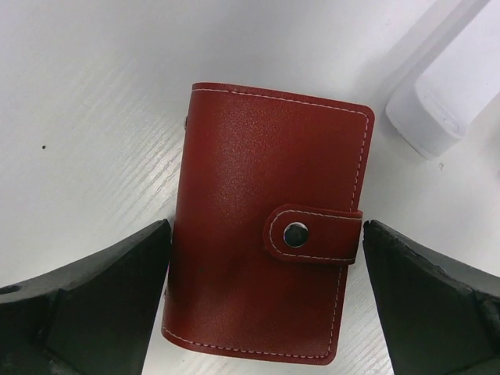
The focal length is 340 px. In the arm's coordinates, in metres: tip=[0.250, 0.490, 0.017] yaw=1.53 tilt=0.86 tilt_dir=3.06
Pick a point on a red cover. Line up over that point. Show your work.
Red cover: at (276, 144)
Spot straight below the gripper: (265, 226)
Gap right in the picture ≈ 0.004 m
Gap up in the picture ≈ 0.033 m
Picture right, in the arm's axes = (cos(yaw), sin(yaw)) = (cos(1.53), sin(1.53)) = (0.041, 0.999)
Picture up, in the arm's axes = (-sin(yaw), cos(yaw)) = (-0.999, 0.041)
Move = gap right × picture right + gap up × picture up = 0.004 × (0.041, 0.999) + 0.033 × (-0.999, 0.041) = (-0.033, 0.005) m
Goal = tip + move = (0.250, 0.490) + (-0.033, 0.005) = (0.217, 0.495) m
Length of the move = √((-0.033)² + 0.005²) = 0.033 m
Lined up to begin with (within 0.02 m)? 0.033 ≥ 0.02, so no
